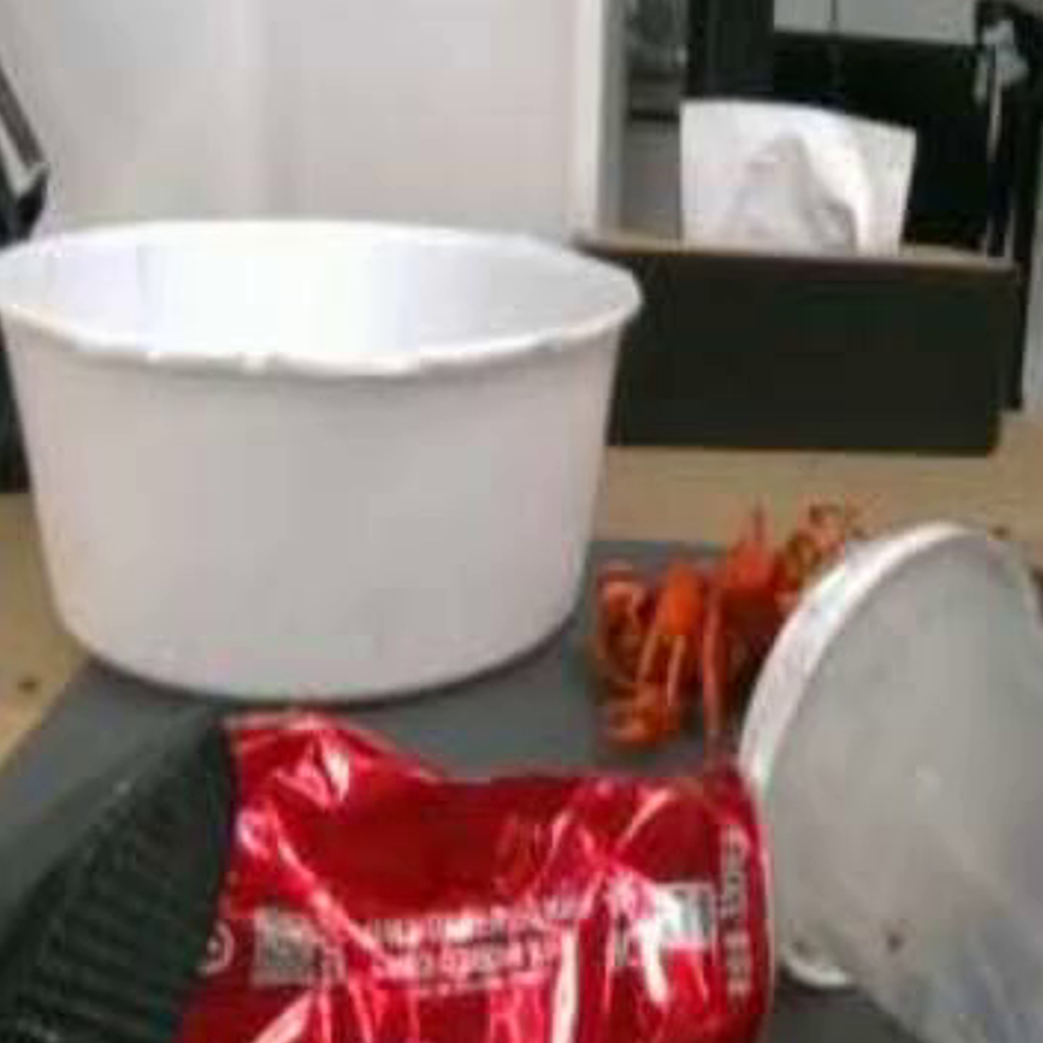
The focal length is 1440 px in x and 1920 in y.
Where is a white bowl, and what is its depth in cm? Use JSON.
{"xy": [314, 441], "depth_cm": 41.7}
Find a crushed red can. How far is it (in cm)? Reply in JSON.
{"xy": [462, 967], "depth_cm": 29.1}
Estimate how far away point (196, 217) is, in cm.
82.0
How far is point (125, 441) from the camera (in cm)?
42.1
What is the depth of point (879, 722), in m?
0.302
